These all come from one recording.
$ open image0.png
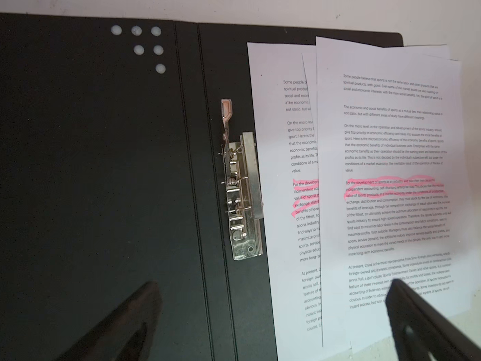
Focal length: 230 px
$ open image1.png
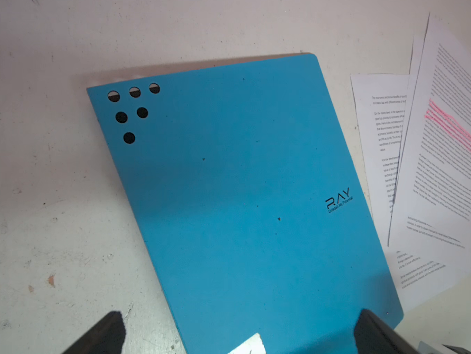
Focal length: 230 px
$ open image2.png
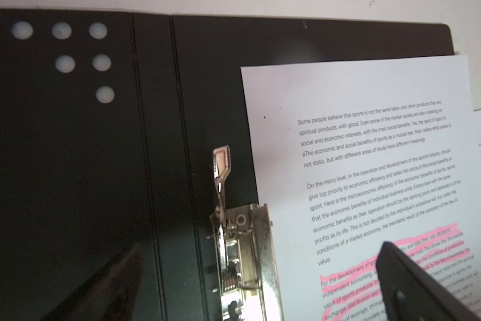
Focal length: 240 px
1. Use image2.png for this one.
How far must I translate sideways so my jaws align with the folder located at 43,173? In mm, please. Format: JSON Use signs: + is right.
{"right_mm": -95}
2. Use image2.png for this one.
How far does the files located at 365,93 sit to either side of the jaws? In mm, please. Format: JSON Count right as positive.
{"right_mm": 84}
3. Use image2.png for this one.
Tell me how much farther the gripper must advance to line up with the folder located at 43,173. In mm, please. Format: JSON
{"answer_mm": 26}
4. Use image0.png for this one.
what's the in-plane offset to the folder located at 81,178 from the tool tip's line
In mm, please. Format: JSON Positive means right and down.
{"right_mm": -144, "down_mm": -1}
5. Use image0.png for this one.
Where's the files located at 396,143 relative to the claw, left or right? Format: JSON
{"answer": "right"}
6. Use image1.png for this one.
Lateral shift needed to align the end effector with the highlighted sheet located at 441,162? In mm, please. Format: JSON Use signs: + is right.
{"right_mm": 318}
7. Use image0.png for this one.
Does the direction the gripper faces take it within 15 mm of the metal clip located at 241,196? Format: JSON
{"answer": false}
